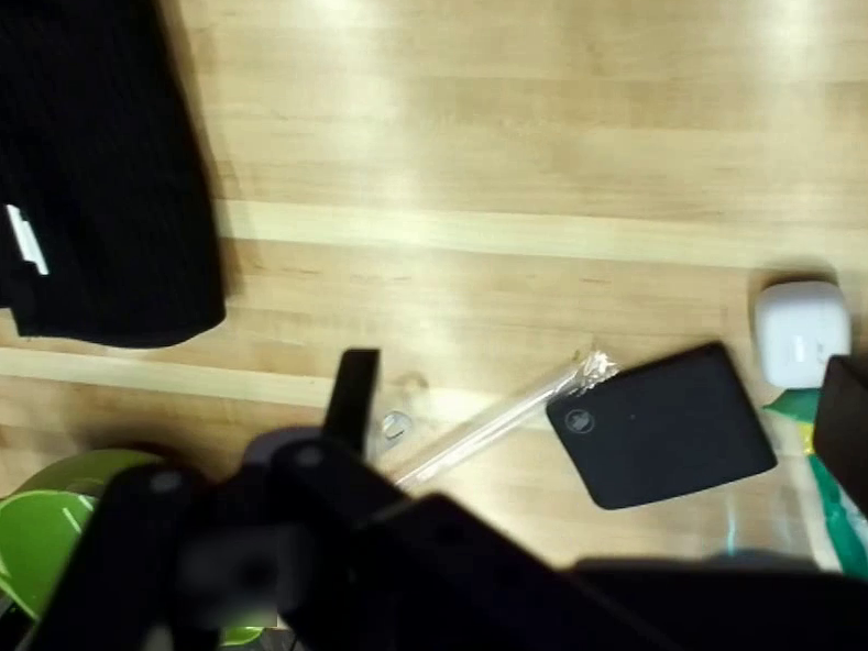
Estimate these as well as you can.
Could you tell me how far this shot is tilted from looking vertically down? 35°
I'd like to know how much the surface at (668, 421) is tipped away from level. 5°
